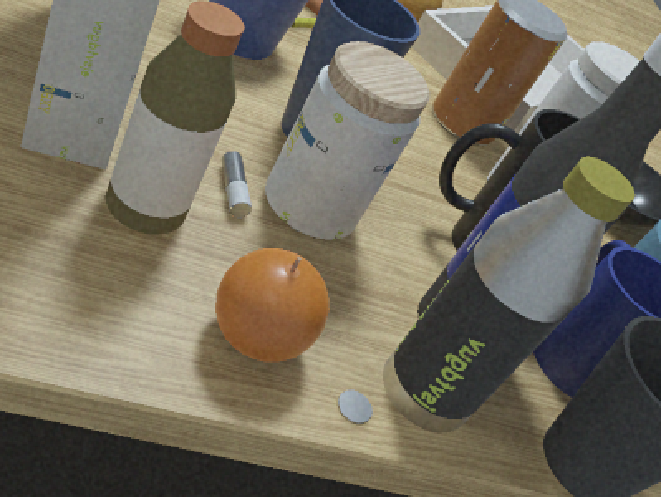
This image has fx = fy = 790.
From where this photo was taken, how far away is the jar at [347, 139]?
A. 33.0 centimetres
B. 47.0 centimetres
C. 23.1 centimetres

B

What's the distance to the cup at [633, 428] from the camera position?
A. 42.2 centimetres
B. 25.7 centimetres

A

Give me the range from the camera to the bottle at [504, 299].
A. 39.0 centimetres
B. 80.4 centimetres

A

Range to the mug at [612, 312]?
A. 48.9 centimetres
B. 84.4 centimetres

A

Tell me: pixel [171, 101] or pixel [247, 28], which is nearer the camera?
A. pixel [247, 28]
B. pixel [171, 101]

B

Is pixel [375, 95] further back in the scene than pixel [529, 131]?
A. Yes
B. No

B

